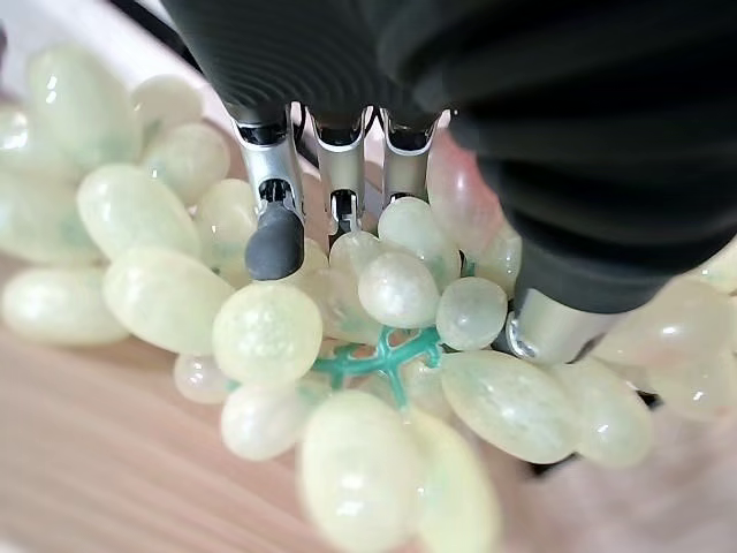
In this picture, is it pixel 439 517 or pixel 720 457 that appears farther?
pixel 720 457

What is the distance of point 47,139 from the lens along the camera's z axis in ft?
0.335

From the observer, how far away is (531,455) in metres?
0.087

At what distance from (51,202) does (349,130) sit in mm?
87

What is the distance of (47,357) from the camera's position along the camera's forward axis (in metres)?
0.111

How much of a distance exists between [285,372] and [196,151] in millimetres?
87

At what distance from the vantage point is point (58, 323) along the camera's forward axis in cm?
10.1

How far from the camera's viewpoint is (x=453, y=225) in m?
0.104

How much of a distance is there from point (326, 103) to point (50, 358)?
0.113 meters

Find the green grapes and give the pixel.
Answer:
(380, 345)

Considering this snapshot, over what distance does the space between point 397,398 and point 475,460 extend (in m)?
0.024

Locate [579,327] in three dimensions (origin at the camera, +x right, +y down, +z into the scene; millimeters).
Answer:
(43, 6, 76)

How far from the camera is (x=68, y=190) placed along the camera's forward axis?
104mm

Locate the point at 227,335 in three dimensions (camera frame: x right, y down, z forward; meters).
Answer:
(-0.035, 0.008, 0.086)

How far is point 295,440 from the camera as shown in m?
0.092

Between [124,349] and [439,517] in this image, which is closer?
[439,517]

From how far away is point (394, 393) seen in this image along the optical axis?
0.099 m

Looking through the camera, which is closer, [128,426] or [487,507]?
[487,507]
